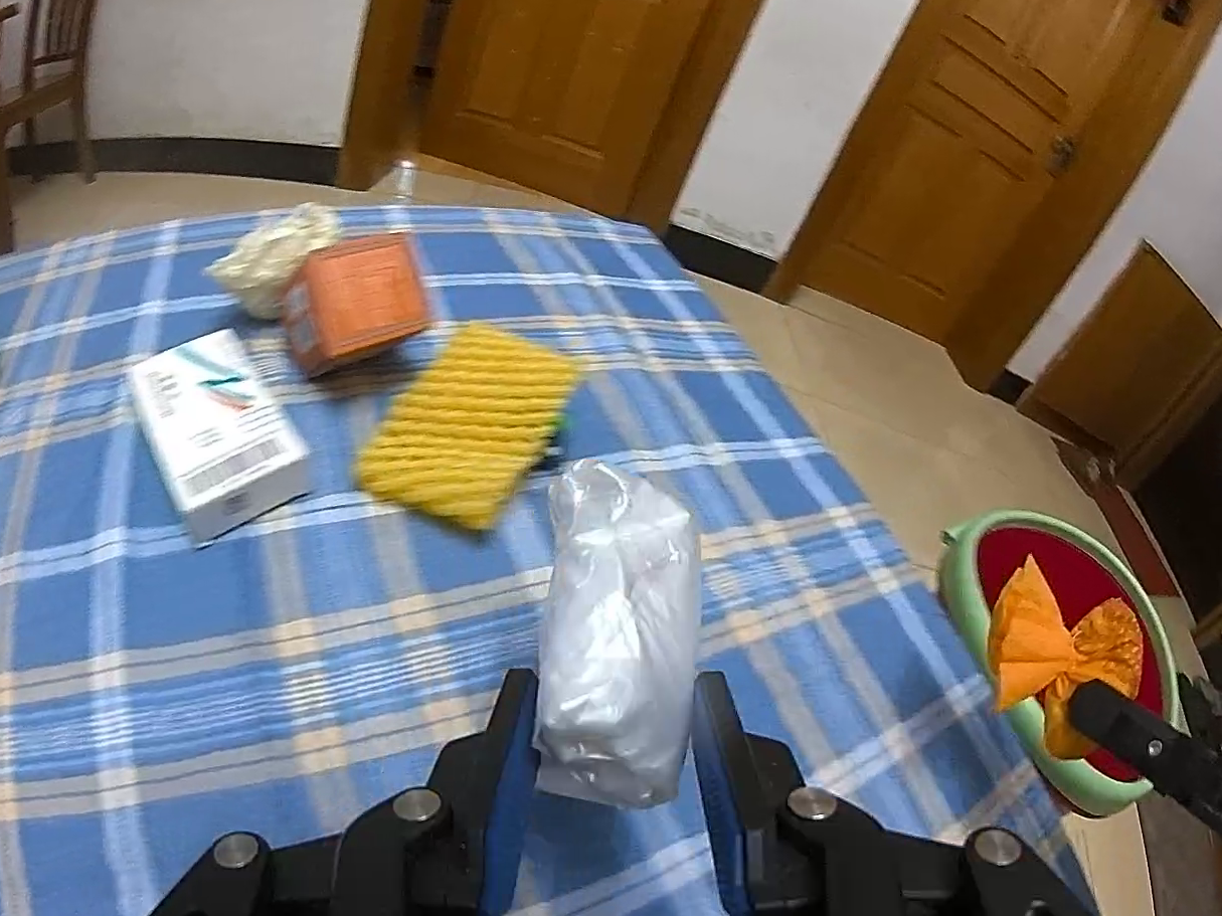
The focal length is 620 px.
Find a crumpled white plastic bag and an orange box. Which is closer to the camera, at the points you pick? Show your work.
Crumpled white plastic bag: pixel (622, 629), depth ~ 11.6 cm
Orange box: pixel (355, 303), depth ~ 21.0 cm
Compare the depths: 11.6 < 21.0
Closer to the camera: crumpled white plastic bag
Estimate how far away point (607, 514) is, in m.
0.133
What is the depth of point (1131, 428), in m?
2.024
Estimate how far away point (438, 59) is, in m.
1.522
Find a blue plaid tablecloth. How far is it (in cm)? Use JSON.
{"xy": [129, 670], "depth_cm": 14.1}
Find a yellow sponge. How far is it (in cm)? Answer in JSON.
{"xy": [471, 423], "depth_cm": 22.1}
